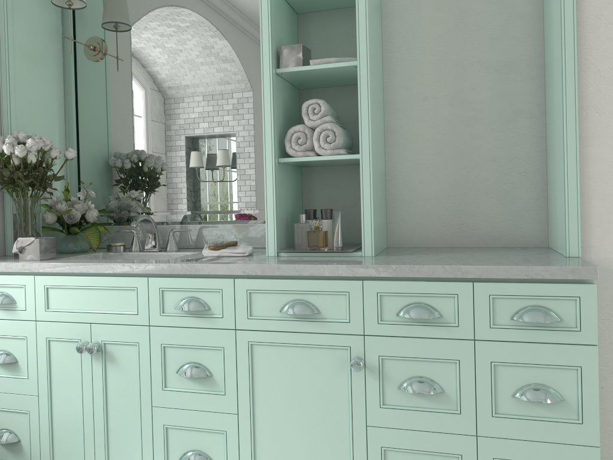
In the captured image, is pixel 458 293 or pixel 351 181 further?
pixel 351 181

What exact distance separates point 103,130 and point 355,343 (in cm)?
206

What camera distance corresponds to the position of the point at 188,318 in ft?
7.37

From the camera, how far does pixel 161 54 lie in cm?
306

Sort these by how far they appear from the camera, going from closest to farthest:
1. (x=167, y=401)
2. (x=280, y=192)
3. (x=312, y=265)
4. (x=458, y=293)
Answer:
(x=458, y=293), (x=312, y=265), (x=167, y=401), (x=280, y=192)

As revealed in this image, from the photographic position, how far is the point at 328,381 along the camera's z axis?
6.86 ft

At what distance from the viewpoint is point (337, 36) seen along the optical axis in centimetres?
278

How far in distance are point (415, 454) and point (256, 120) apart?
1812 mm

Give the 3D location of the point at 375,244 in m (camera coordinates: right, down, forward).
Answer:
(0.30, 0.16, 2.34)

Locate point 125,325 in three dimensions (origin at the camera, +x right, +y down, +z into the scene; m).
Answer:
(-0.80, 0.52, 2.33)

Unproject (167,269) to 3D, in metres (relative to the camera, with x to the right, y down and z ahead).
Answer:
(-0.59, 0.27, 2.26)

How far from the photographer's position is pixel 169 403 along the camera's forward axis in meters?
2.28

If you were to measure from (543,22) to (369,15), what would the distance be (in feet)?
2.82

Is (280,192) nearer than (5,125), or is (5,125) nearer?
(280,192)

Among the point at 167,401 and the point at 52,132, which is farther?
the point at 52,132

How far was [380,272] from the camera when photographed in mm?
2015

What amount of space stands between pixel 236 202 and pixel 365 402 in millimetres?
1348

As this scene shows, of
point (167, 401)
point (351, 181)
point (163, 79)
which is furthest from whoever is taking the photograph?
point (163, 79)

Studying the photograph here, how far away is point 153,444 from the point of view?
2304 millimetres

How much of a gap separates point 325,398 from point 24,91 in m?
2.32

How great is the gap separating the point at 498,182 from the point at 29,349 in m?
2.36

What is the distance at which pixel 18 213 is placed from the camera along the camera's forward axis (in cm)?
266

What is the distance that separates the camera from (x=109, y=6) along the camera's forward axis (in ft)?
10.3
